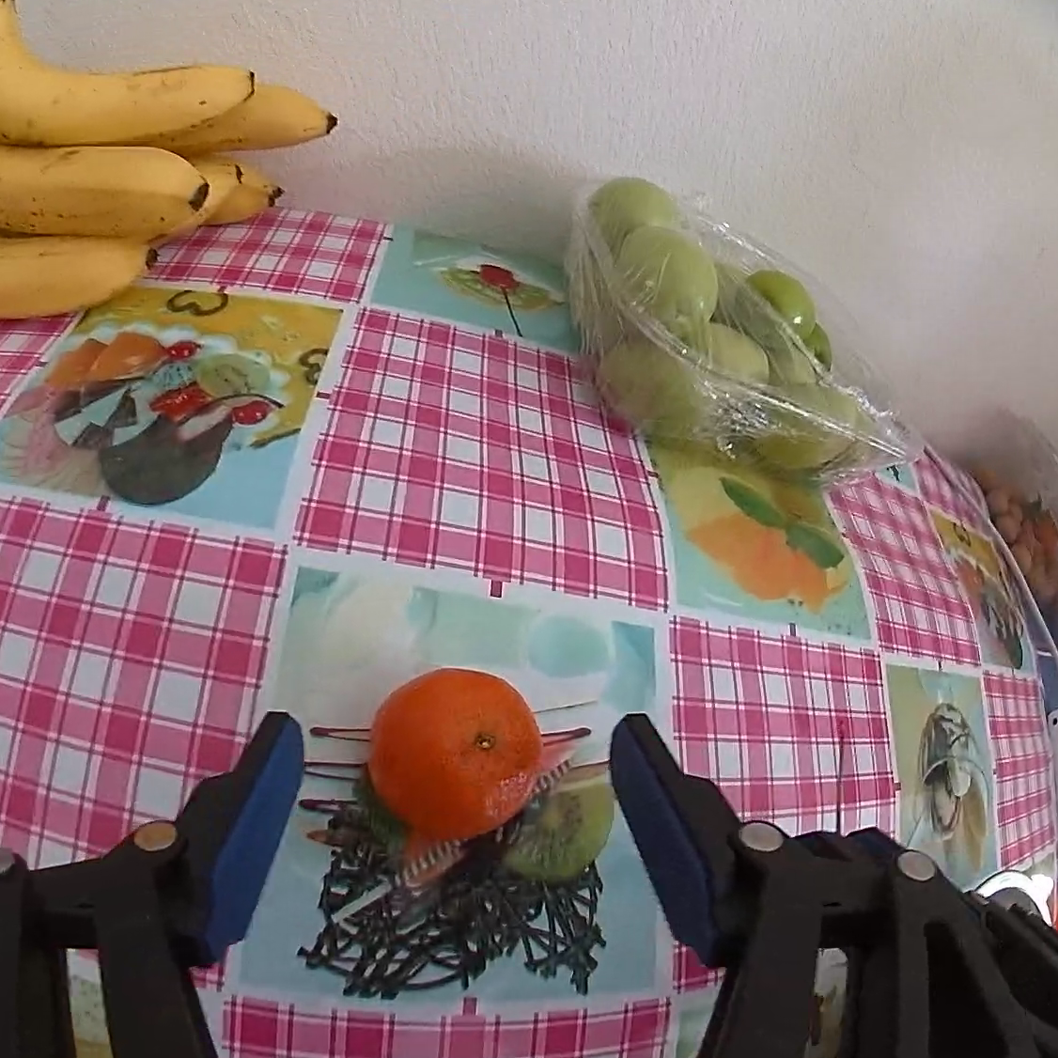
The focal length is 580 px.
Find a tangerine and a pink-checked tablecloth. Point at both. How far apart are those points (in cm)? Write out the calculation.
Tangerine: pixel (456, 753), depth: about 11.7 cm
Pink-checked tablecloth: pixel (474, 457), depth: about 19.7 cm
Gap in the image plane: about 7.8 cm
Depth gap = 19.7 - 11.7 = 8.0 cm
Total distance = sqrt(gap in the image plane^2 + depth gap^2) = sqrt(7.8^2 + 8.0^2) = 11.2 cm
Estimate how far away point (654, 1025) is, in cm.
12.3
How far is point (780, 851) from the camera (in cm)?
7.0
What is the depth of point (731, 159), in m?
0.22
